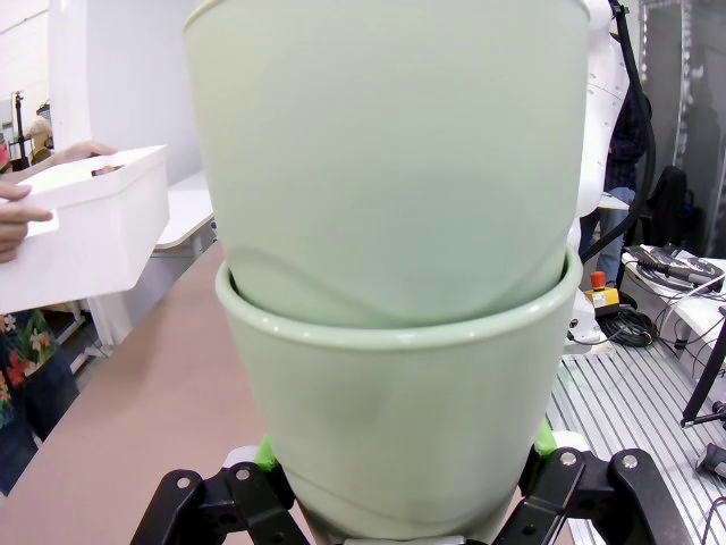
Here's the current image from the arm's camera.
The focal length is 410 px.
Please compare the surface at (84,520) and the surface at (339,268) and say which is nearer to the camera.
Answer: the surface at (339,268)
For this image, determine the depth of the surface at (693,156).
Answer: 2.359 m
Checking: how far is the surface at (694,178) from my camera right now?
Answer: 2.377 m
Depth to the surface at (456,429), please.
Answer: 0.072 m
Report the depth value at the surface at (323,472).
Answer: 0.082 m
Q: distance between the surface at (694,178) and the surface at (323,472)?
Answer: 3.526 m
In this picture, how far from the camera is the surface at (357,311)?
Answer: 0.066 m
